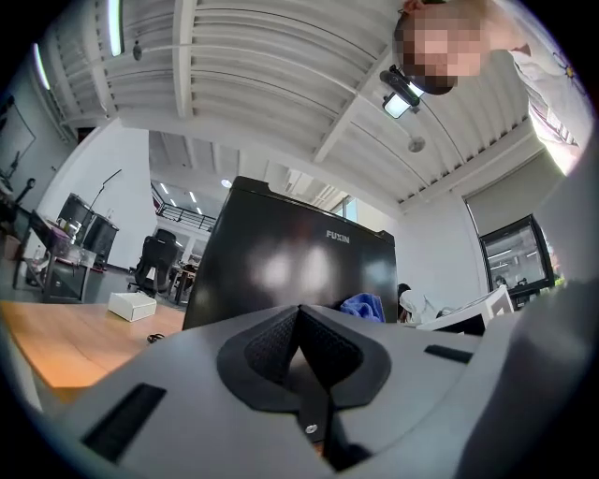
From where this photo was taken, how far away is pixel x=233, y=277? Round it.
approx. 7 inches
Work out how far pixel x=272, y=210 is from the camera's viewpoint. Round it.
approx. 9 inches
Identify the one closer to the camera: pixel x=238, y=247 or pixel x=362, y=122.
pixel x=238, y=247
